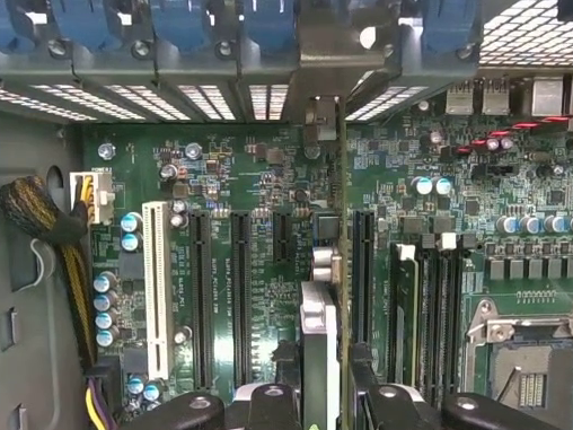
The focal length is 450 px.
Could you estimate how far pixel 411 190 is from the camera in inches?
8.92

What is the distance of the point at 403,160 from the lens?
22.5 centimetres

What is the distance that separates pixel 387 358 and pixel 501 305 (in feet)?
0.221

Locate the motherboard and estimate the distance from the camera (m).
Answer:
(219, 166), 0.222 m

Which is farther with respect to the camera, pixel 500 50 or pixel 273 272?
pixel 273 272

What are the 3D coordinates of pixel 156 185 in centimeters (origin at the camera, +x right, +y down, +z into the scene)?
(-6.4, -1.4, 22.1)

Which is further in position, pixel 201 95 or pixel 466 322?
pixel 466 322

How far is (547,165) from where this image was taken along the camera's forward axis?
0.745 feet

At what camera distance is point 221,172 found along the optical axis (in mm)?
222

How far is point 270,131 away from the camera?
221 millimetres

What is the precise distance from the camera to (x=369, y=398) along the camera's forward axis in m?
0.102

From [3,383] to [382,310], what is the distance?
0.169 meters

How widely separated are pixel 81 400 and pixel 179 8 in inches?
7.97

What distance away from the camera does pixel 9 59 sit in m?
0.109

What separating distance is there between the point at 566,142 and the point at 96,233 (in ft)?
0.804

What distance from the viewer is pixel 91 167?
219 millimetres

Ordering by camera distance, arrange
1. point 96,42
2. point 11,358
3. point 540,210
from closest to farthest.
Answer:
point 96,42 < point 11,358 < point 540,210

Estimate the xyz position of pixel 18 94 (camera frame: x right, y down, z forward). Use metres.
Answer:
(-0.080, -0.036, 0.133)
